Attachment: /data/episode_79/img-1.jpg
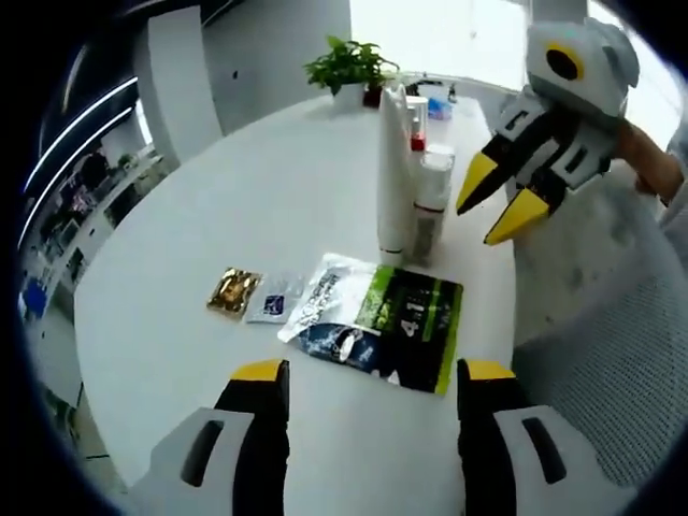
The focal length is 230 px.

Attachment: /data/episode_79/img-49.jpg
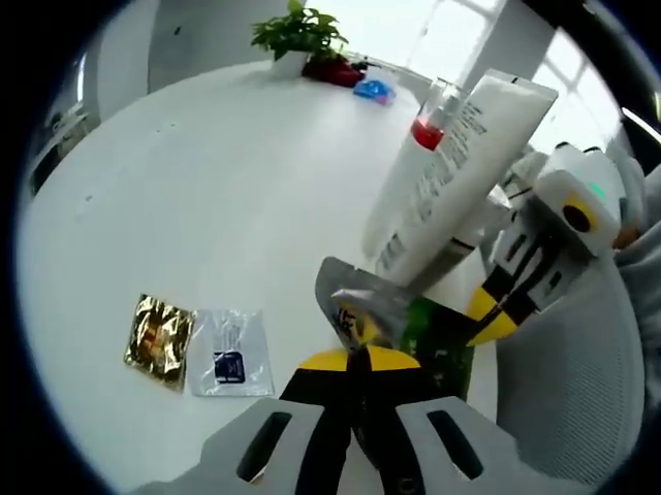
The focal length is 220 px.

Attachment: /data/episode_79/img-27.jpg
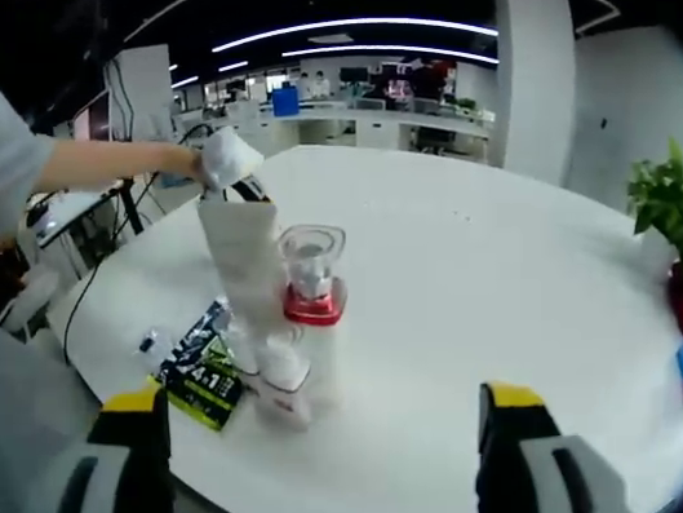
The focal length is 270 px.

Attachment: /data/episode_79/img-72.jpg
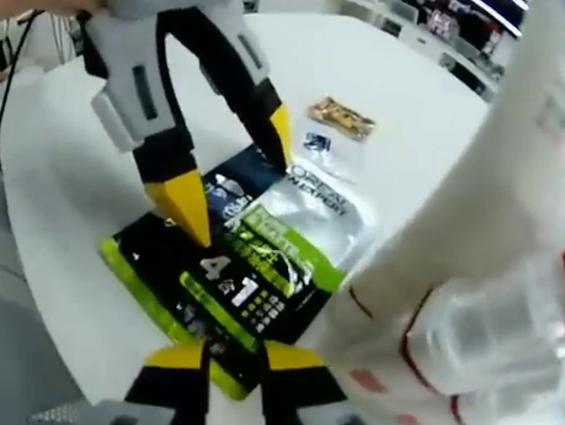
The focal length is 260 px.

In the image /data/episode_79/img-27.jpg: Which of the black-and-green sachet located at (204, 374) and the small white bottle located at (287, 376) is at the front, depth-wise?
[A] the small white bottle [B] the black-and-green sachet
A
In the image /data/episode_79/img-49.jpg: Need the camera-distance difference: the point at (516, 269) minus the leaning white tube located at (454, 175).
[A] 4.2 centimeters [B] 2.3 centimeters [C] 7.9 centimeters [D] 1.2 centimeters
A
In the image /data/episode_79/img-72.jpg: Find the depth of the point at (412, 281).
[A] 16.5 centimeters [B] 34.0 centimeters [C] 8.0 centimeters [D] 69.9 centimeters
C
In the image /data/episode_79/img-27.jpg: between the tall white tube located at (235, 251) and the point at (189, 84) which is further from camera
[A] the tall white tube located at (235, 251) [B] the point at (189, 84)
B
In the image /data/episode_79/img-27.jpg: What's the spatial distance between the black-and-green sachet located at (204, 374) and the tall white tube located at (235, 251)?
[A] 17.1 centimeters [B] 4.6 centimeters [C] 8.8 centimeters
A
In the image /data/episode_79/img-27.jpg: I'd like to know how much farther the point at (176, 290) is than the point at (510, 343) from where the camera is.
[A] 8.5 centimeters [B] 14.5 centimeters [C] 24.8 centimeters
A
